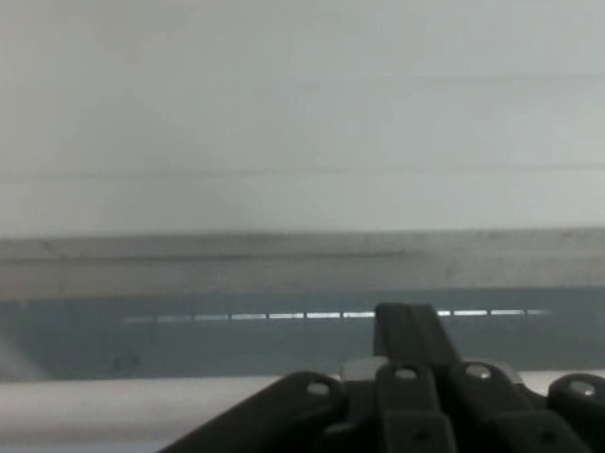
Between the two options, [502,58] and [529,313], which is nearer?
[502,58]

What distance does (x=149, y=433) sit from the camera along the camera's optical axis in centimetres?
25.1

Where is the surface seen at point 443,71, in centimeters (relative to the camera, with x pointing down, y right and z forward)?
(-5.3, 4.8, 27.4)

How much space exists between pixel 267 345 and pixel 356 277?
26.7 centimetres

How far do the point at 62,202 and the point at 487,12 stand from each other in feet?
0.518

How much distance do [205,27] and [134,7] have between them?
1.03 inches

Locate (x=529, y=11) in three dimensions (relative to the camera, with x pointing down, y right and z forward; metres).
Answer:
(-0.075, 0.078, 0.283)

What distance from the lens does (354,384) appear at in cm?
14.1

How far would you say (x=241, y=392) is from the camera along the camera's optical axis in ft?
0.830

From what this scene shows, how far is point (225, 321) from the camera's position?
53.9 cm

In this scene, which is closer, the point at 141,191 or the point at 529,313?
the point at 141,191

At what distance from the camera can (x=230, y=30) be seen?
278 millimetres

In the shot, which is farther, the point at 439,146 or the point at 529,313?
the point at 529,313

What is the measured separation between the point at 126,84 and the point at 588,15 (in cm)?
16.0

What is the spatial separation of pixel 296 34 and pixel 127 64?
5.9 cm

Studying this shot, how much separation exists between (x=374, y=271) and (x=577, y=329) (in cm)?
31.9

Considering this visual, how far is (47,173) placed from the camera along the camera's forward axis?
0.846 ft

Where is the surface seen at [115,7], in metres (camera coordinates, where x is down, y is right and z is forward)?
(-0.077, -0.065, 0.280)

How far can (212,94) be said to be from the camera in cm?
26.9

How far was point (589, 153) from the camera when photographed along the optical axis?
0.266 meters

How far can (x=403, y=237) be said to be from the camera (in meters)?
0.257
